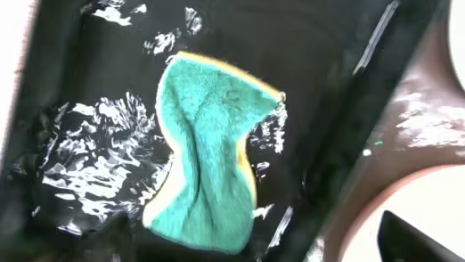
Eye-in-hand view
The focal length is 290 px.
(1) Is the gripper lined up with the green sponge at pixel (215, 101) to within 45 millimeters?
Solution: yes
